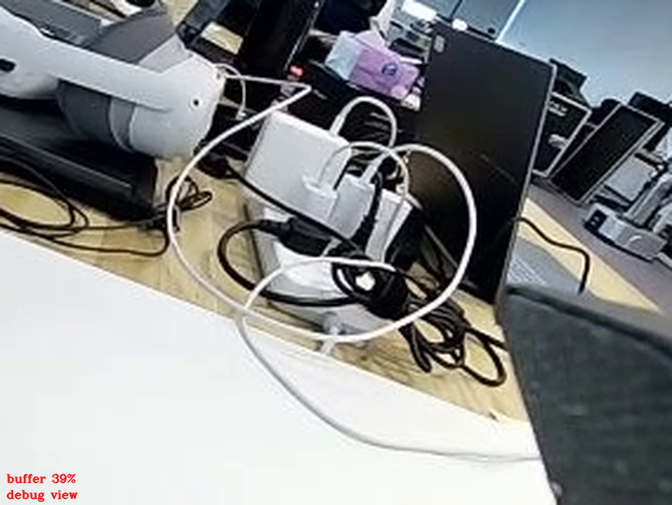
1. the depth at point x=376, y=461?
about 0.415 meters
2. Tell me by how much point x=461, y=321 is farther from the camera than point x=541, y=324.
about 0.572 meters
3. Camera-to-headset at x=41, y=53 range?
about 0.523 meters
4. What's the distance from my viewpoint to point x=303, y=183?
about 0.602 meters
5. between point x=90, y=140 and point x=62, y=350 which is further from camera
point x=90, y=140
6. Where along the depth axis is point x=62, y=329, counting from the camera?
about 0.368 meters
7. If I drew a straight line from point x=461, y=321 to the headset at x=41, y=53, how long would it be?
about 0.419 meters
